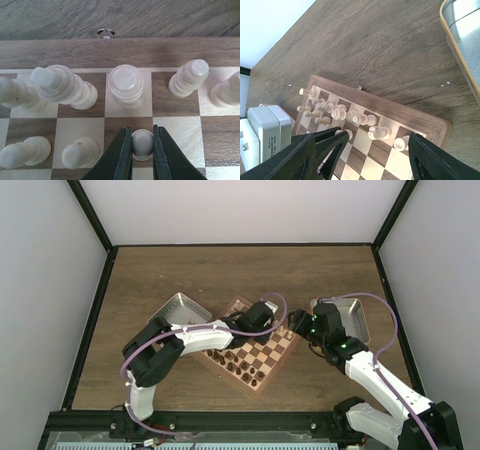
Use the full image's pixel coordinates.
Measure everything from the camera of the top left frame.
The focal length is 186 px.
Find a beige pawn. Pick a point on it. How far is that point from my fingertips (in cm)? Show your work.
Where the fingertips would meet: pixel (142, 138), depth: about 9.5 cm
Beige pawn: pixel (142, 141), depth: about 8.9 cm
Forward = object depth - fingertip depth = 8.9 - 9.5 = -0.6 cm
Right of the fingertips: about 0.0 cm
Down from the fingertips: about 0.0 cm
Total distance = sqrt(forward^2 + right^2 + down^2) = sqrt((-0.6)^2 + 0.0^2 + 0.0^2) = 0.6 cm
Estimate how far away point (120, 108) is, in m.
0.120
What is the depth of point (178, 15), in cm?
16.7
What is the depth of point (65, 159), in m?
0.087
